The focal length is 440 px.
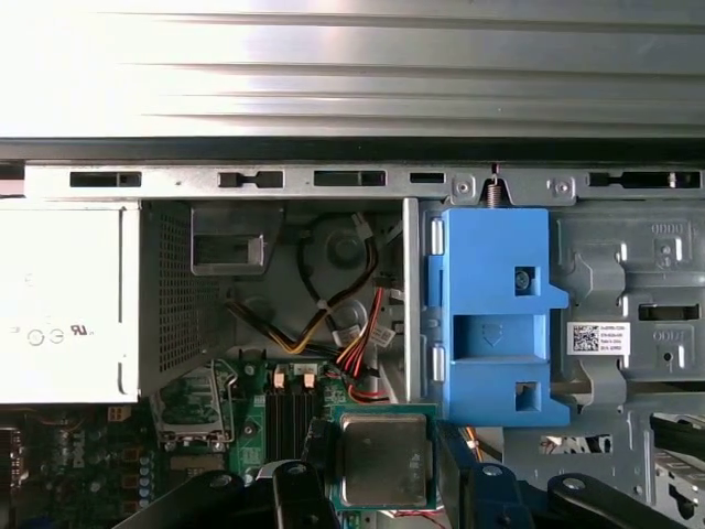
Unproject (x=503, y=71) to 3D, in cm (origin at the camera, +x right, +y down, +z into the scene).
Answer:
(12.0, -15.7, 33.6)

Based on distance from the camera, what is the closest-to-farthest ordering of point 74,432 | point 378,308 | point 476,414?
1. point 476,414
2. point 378,308
3. point 74,432

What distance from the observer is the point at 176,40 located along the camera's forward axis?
33.5 centimetres

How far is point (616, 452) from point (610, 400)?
0.023 metres

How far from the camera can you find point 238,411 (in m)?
0.313

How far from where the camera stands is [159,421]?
11.94 inches

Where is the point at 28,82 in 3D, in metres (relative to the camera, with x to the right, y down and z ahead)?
(-0.249, -0.148, 0.334)

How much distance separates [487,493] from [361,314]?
0.768 feet

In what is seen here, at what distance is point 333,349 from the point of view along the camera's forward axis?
30.8 centimetres

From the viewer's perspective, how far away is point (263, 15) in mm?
336

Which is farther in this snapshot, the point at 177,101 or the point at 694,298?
the point at 177,101

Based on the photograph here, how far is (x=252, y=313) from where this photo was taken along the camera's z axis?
303mm

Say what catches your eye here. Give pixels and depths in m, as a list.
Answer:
- blue bracket [497,319]: 0.170 m

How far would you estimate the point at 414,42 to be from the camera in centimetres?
33.6

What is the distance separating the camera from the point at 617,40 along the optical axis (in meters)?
0.338

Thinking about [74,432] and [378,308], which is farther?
[74,432]

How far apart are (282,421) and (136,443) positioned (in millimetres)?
107

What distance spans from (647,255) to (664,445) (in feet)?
0.280
